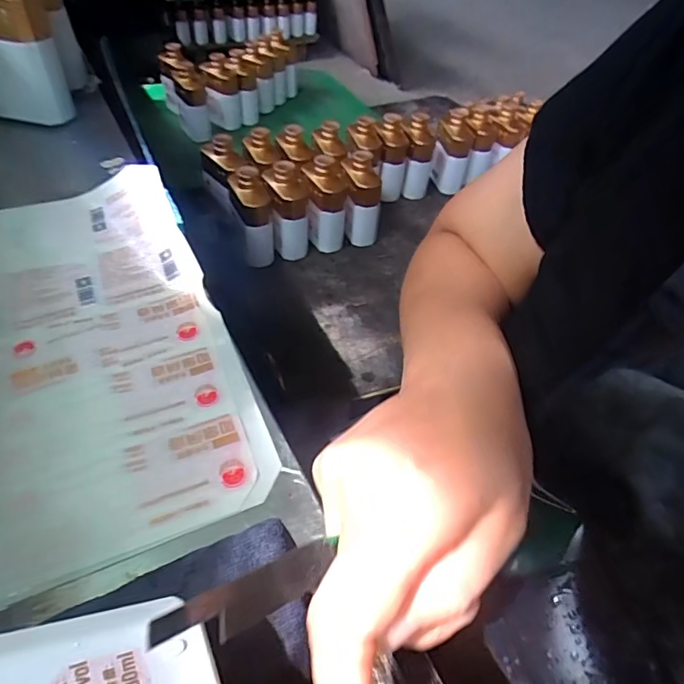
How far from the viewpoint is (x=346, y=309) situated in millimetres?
922

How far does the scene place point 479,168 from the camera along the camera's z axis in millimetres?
1177

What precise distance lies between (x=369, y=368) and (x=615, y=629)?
638 mm

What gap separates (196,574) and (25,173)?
1.872ft

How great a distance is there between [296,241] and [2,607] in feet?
2.65

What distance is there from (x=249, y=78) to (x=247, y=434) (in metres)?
1.29

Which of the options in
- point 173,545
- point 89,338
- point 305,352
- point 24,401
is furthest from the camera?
point 305,352

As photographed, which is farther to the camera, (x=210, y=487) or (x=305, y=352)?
(x=305, y=352)

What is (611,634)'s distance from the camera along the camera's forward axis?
0.665ft

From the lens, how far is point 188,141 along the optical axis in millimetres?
1444

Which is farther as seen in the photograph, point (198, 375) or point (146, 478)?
point (198, 375)

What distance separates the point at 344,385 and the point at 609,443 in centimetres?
61.4

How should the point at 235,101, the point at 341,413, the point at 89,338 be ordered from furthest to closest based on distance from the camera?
the point at 235,101, the point at 341,413, the point at 89,338

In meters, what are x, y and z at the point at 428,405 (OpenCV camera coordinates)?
(0.032, 0.024, 0.190)

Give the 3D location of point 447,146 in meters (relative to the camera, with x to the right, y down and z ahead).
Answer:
(0.231, -0.428, 1.126)

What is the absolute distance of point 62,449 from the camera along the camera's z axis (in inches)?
13.56

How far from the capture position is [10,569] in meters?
0.29

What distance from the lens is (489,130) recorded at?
114.3 cm

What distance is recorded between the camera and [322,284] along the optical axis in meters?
0.97

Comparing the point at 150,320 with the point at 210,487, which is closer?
the point at 210,487

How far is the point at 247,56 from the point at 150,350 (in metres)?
1.25

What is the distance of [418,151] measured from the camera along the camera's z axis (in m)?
1.10

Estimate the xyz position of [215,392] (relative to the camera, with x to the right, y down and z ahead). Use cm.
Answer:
(-9.3, 3.7, 37.9)
